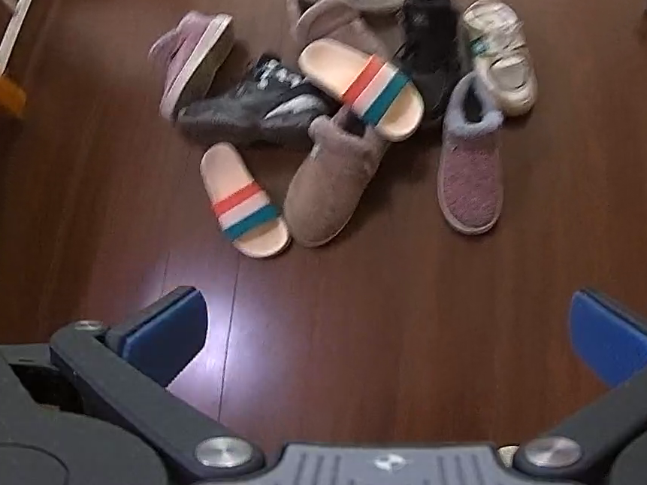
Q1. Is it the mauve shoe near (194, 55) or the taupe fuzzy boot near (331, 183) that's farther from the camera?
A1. the mauve shoe

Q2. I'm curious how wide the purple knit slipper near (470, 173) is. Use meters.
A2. 0.095 meters

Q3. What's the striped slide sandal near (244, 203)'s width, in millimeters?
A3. 99 millimeters

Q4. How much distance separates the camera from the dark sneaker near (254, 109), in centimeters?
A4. 94.4 centimeters

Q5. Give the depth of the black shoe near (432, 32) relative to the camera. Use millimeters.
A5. 879 millimeters

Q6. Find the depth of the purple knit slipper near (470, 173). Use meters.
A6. 0.880 meters

